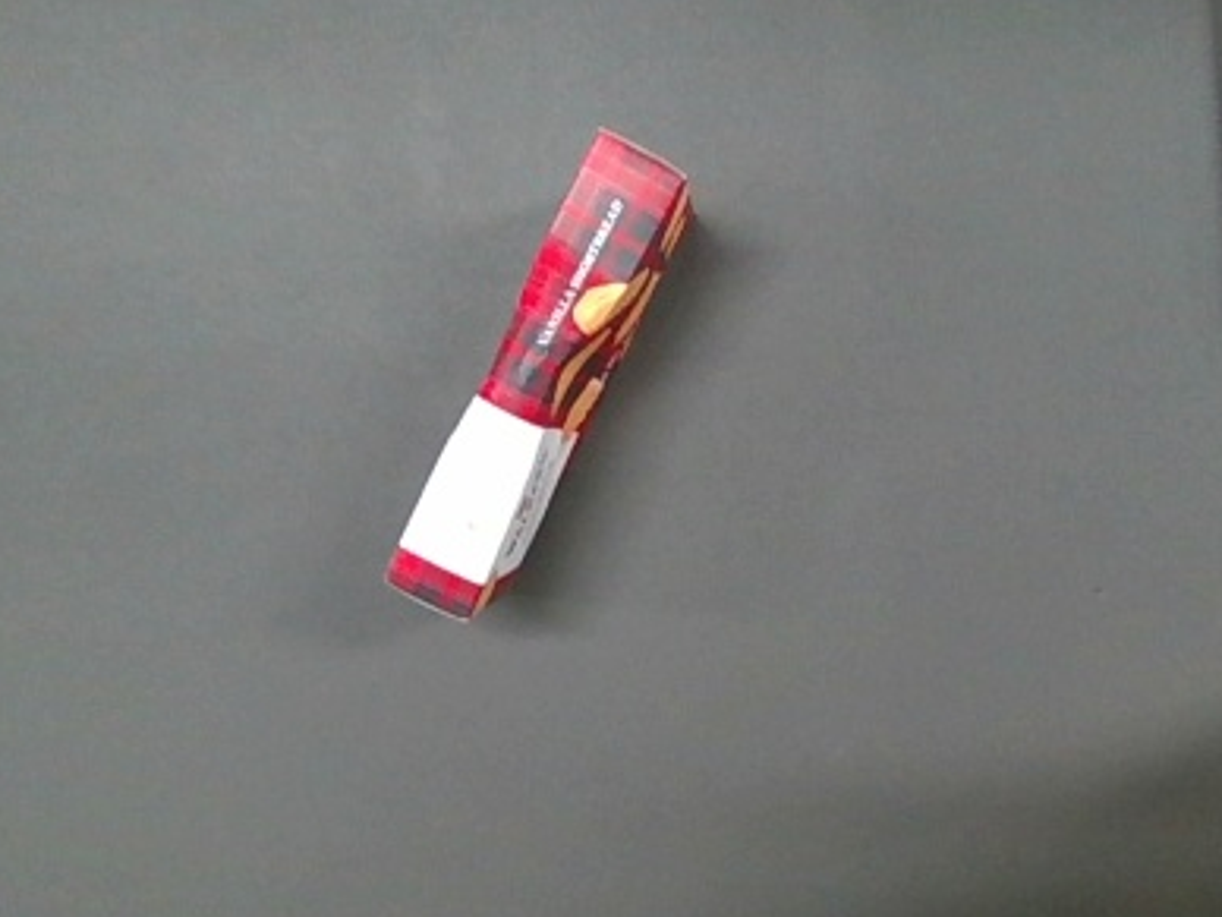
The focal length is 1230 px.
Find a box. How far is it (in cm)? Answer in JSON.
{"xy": [615, 234], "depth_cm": 50.0}
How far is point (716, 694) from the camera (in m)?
0.637
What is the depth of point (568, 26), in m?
0.583
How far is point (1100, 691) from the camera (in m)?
0.633
